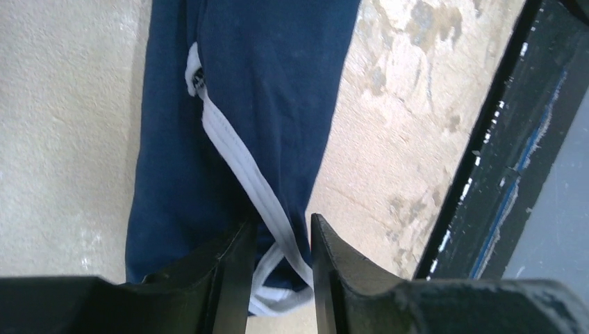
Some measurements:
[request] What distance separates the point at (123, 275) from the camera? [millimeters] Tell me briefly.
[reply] It's roughly 137 millimetres from the lens.
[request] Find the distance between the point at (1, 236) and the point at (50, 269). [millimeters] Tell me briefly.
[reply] They're about 21 millimetres apart.
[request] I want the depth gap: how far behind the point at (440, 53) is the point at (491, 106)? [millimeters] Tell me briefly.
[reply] Depth difference is 40 millimetres.
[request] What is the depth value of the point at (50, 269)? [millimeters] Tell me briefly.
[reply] Estimated at 123 millimetres.
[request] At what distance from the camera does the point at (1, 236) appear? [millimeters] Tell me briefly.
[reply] Close to 112 millimetres.
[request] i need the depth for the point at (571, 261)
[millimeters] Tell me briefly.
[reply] The depth is 375 millimetres.
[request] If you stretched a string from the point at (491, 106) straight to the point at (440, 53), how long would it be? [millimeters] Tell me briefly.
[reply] The distance is about 76 millimetres.
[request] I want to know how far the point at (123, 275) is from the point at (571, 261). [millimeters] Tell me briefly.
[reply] They're about 493 millimetres apart.
